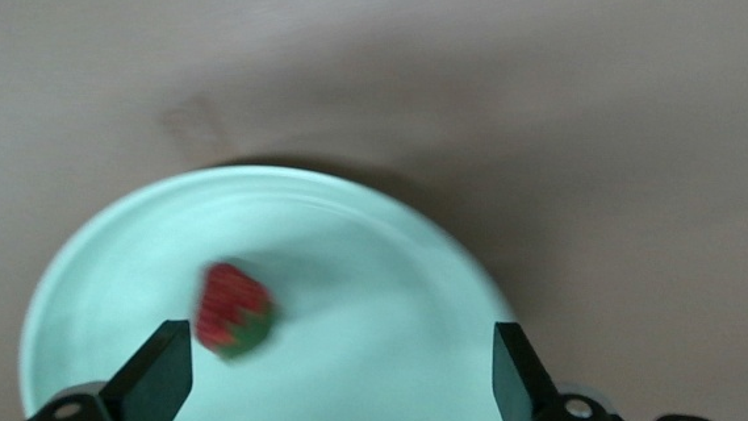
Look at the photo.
- Suppose the image is cut in two down the middle and only the right piece is saved. Is the strawberry at pixel (234, 308) in the saved piece?
- No.
- Assuming grippers parked at each side edge of the image and the closer one picks things up, will the left gripper pick up the strawberry at pixel (234, 308)?
- Yes.
